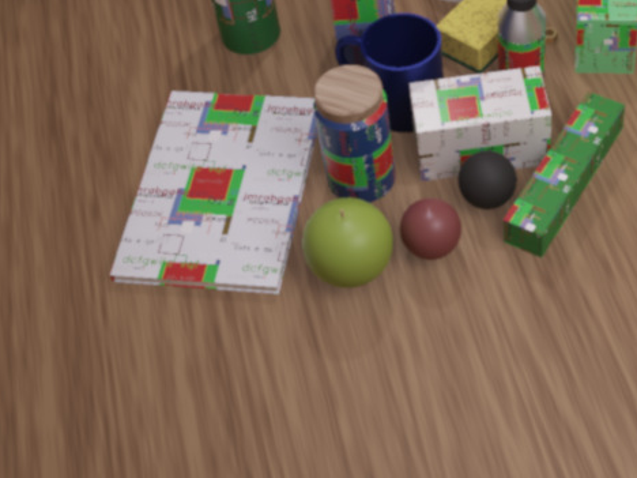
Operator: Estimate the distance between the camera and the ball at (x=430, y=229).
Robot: From the viewpoint of this photo, the ball at (x=430, y=229) is 3.8ft away.
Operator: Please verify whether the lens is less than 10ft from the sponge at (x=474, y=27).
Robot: Yes
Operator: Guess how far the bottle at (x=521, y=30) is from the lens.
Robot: The range from the camera to the bottle at (x=521, y=30) is 4.1ft.
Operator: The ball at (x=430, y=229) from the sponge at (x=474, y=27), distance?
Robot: Going straight from the ball at (x=430, y=229) to the sponge at (x=474, y=27) covers 0.9ft.
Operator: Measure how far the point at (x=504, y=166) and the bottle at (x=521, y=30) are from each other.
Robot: Measured in 3D, the distance from the point at (x=504, y=166) to the bottle at (x=521, y=30) is 0.5ft.
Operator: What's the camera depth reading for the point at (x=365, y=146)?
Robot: In camera coordinates, the point at (x=365, y=146) has a depth of 3.8ft.
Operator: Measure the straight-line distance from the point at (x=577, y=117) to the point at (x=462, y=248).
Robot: A straight line from the point at (x=577, y=117) to the point at (x=462, y=248) would be 0.6ft long.
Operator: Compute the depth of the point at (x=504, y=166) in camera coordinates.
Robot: Measured from the camera, the point at (x=504, y=166) is 3.9ft away.
